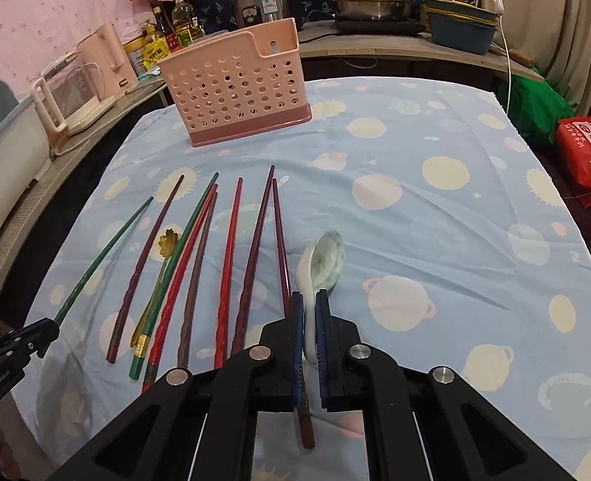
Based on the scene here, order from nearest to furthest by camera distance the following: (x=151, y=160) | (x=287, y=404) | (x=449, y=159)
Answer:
(x=287, y=404)
(x=449, y=159)
(x=151, y=160)

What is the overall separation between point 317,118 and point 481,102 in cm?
29.4

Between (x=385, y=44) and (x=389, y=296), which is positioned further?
(x=385, y=44)

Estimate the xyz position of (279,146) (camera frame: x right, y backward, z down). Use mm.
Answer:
(-20, -317, -116)

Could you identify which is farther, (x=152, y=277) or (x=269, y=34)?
(x=269, y=34)

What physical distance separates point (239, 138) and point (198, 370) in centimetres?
30.1

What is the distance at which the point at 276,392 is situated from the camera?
0.214 ft

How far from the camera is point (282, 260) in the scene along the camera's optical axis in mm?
210

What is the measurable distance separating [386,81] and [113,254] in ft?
1.668

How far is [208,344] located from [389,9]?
0.918 meters

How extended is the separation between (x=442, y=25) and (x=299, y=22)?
1.747 ft

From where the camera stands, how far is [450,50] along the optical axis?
0.486 m

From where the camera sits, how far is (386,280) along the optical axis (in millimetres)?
185

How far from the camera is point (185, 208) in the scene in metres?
0.281

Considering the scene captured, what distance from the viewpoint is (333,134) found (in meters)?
0.311

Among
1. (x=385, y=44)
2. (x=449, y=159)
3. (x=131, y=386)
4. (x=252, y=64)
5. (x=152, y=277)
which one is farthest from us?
(x=385, y=44)

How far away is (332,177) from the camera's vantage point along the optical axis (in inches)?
10.30

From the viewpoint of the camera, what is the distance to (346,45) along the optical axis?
1.739ft

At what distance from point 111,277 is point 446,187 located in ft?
1.180

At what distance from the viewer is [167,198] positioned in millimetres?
301

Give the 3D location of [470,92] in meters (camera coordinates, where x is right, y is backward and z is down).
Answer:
(0.321, -0.361, -0.274)

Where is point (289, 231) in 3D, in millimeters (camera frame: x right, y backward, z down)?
(-5, -230, -8)
